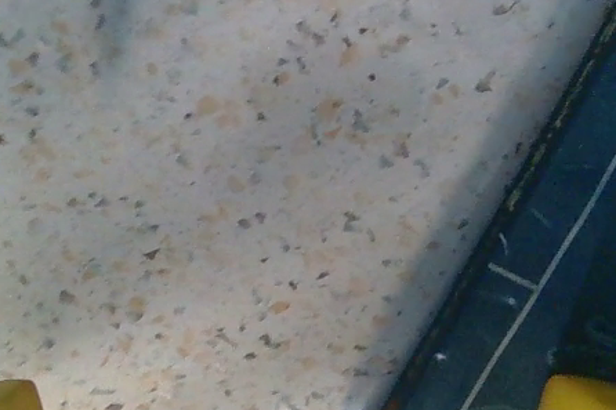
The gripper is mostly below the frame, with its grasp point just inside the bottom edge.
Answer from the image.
Tell me the end-effector-frame translation to the dark book near (612, 216).

right 2 inches, up 1 inch and forward 0 inches

